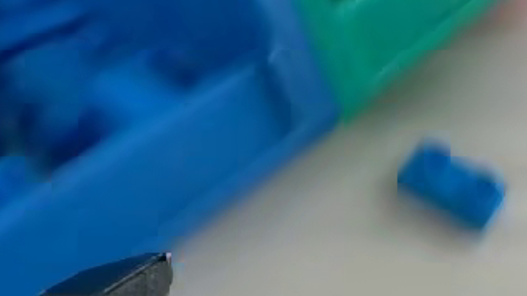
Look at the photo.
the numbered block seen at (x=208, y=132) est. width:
numbered block not found
